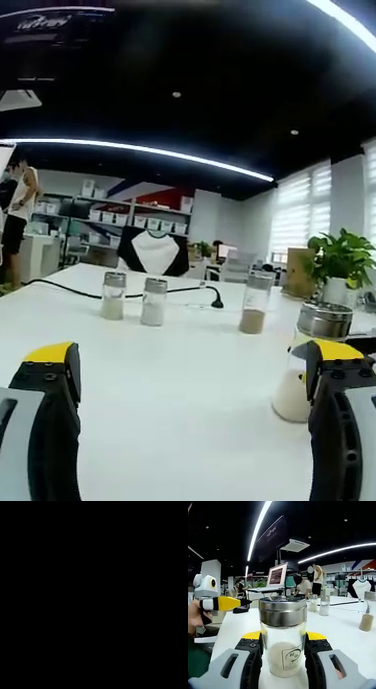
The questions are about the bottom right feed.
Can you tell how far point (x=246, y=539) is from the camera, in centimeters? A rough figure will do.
about 233 cm
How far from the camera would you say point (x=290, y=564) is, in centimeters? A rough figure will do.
about 194 cm
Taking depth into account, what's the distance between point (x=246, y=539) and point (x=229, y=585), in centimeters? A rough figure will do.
about 311 cm
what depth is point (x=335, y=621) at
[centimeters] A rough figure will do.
about 26 cm
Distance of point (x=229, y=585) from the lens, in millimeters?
about 4330 mm
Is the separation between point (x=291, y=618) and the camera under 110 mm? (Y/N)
Y
